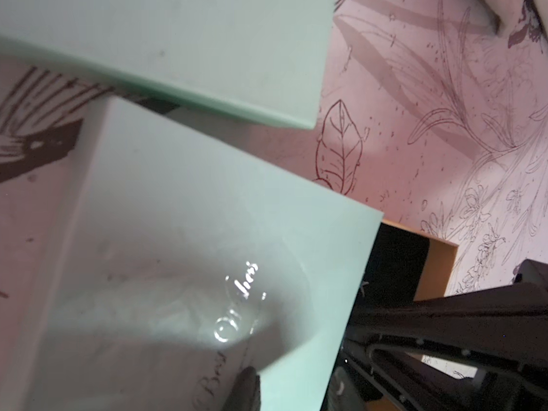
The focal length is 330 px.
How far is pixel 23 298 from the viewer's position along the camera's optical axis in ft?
0.307

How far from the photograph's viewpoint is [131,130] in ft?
0.217

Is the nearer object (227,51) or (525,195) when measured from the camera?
(227,51)

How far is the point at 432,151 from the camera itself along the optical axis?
0.187 m

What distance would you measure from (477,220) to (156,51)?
25.4 cm

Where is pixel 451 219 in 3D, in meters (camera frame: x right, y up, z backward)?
(0.123, -0.009, -0.217)

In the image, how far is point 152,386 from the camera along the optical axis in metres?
0.080

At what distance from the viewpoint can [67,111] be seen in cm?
8.9

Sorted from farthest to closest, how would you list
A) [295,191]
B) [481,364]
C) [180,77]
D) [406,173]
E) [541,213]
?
[541,213] → [406,173] → [481,364] → [295,191] → [180,77]

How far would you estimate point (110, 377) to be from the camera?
2.92 inches

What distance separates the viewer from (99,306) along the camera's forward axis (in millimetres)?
70

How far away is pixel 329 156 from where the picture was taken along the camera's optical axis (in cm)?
14.4

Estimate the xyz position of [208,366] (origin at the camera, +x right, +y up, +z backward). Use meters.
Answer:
(-0.017, -0.040, -0.087)

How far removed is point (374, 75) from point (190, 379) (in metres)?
0.136

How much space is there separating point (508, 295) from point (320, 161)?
0.305 feet

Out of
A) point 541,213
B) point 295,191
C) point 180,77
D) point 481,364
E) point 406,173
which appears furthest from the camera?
point 541,213

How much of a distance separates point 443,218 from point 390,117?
0.089 m

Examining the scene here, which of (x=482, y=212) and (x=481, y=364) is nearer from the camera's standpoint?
(x=481, y=364)

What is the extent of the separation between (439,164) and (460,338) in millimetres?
111

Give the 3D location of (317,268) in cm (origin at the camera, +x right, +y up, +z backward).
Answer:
(1.4, -1.9, -10.3)

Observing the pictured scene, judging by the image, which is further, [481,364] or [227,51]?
[481,364]

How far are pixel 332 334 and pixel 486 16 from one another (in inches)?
8.00

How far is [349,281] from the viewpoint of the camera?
0.372ft
